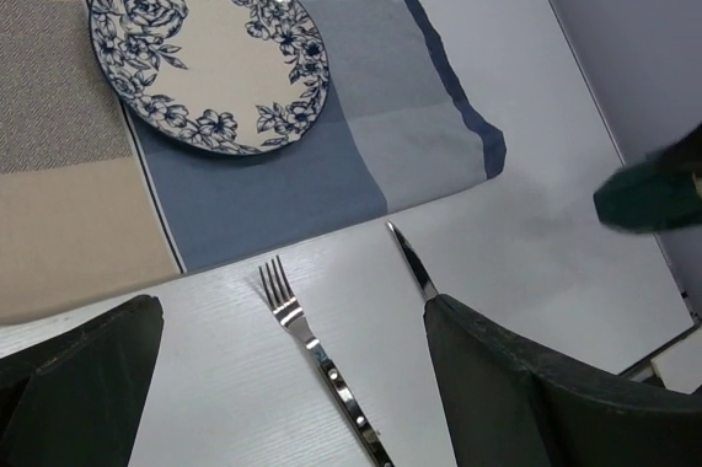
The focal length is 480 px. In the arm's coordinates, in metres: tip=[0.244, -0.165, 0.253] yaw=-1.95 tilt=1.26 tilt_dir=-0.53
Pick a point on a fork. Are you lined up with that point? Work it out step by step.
Fork: pixel (323, 366)
Going straight down, the gripper lands at: (173, 371)
Gap right in the picture ~ 0.123 m
Gap up in the picture ~ 0.008 m
Picture right, in the arm's axes = (cos(yaw), sin(yaw)) = (cos(-1.95), sin(-1.95)) = (-0.370, -0.929)
Picture up, in the arm's axes = (-sin(yaw), cos(yaw)) = (0.929, -0.370)
Move = gap right * picture right + gap up * picture up = 0.123 * (-0.370, -0.929) + 0.008 * (0.929, -0.370) = (-0.038, -0.117) m
New position = tip + move = (0.244, -0.165) + (-0.038, -0.117) = (0.206, -0.282) m
Distance to move = sqrt((-0.038)**2 + (-0.117)**2) = 0.123 m
Lined up (within 0.02 m)? 0.123 >= 0.02, so no
